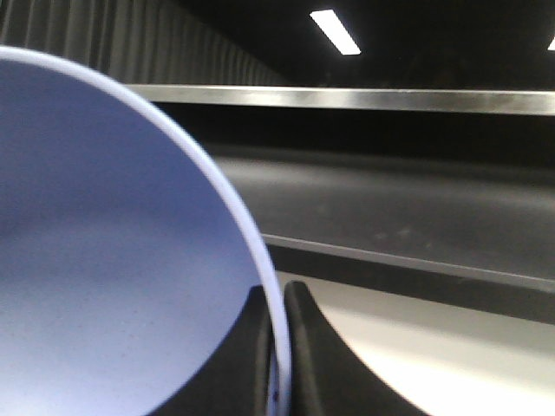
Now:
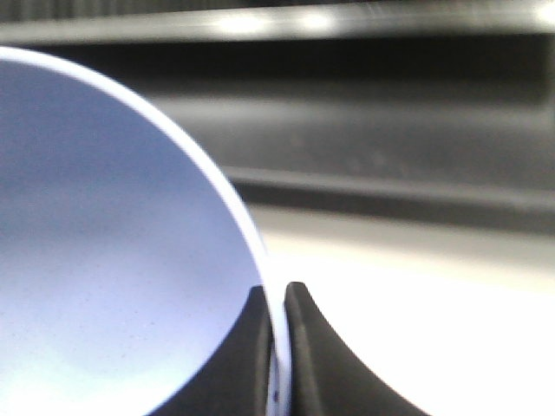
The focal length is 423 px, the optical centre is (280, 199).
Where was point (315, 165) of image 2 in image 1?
[338, 232]
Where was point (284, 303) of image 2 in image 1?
on the gripper
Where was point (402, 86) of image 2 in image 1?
[425, 163]
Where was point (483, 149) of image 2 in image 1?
[507, 229]
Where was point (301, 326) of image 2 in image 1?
on the gripper
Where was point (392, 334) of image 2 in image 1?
out of view
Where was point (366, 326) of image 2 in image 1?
out of view
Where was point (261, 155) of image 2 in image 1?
[285, 220]
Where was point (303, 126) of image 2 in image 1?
[327, 195]
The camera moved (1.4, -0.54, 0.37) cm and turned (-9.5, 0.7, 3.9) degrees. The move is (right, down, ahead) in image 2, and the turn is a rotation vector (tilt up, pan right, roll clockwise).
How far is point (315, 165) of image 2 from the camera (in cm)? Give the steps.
Match in image 1: (338, 232)
Lens distortion: small
Without the rotation = (338, 232) rotated by (9.5, -0.7, -3.9) degrees = (333, 158)
Disparity in x = 333 - 315 = 18 px
Pixels from centre = 333 - 280 = 53 px
Depth = (focal length * move right - pixels from centre * move ahead) / disparity = (423 * 1.4 - 53 * 0.37) / 18 = (592.2 - 19.61) / 18 = 572.59 / 18 = 31.8 cm
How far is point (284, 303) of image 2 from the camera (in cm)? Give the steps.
Match in image 1: it moves with the camera, so can't triangulate
Estimated depth ~ 10.0 cm
